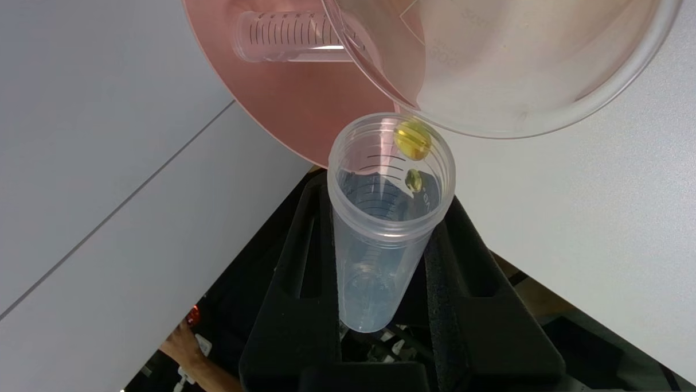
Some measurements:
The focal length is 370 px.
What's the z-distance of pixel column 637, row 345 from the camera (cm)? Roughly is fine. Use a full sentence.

The picture puts pixel column 637, row 345 at a depth of 34 centimetres.

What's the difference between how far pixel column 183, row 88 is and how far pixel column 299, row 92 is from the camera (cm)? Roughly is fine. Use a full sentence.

Along the optical axis, pixel column 183, row 88 is offset behind pixel column 299, row 92 by 6 centimetres.

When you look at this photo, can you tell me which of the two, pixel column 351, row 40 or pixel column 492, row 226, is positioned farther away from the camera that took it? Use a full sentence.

Of pixel column 351, row 40 and pixel column 492, row 226, the camera is farther from pixel column 492, row 226.

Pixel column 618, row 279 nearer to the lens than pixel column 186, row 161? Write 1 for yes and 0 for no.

1

